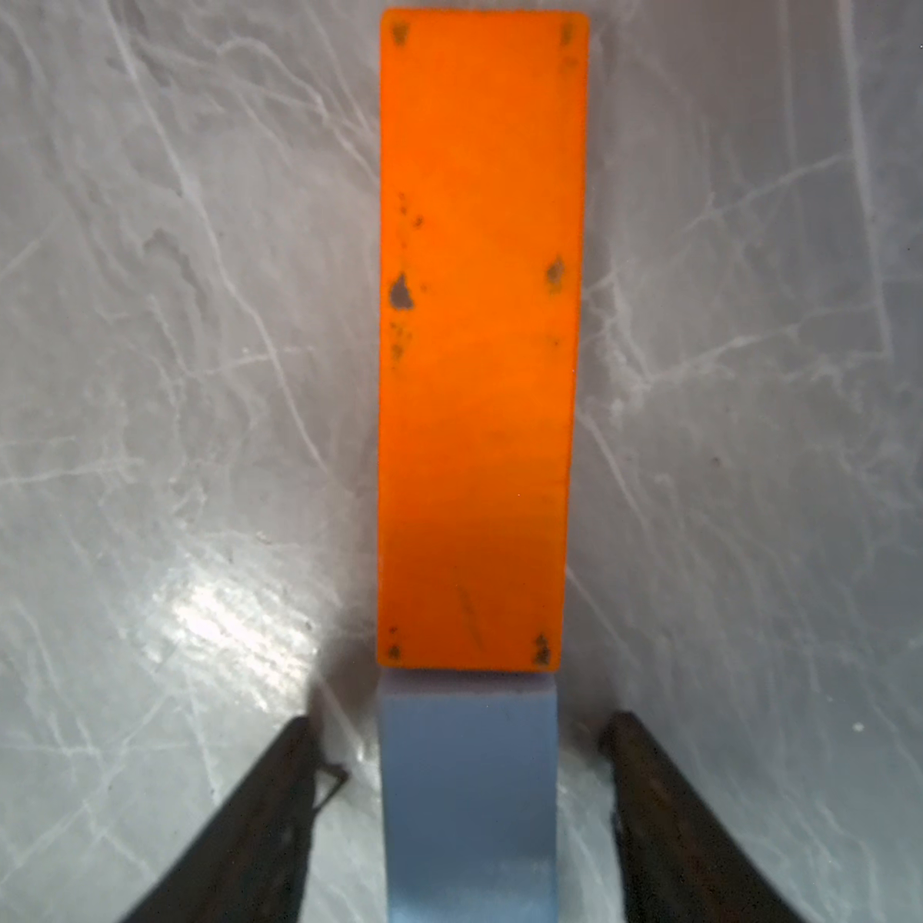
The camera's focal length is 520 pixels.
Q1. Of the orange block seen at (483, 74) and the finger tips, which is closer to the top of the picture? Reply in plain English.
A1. The orange block seen at (483, 74) is nearer the top of the picture than the finger tips.

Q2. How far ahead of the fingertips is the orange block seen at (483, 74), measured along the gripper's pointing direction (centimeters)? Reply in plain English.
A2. To be level with the orange block seen at (483, 74), the gripper must still advance 2.1 cm.

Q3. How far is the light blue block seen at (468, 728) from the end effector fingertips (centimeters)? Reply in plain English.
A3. The distance from the fingertips to the light blue block seen at (468, 728) is 1.5 cm.

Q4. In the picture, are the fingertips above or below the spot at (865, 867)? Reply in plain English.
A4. In the picture, the fingertips are above the spot at (865, 867).

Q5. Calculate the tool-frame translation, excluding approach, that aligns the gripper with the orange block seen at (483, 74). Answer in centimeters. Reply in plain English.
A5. To line the gripper up with the orange block seen at (483, 74) in its own frame, it should move 0.2 cm right and 9.9 cm up.

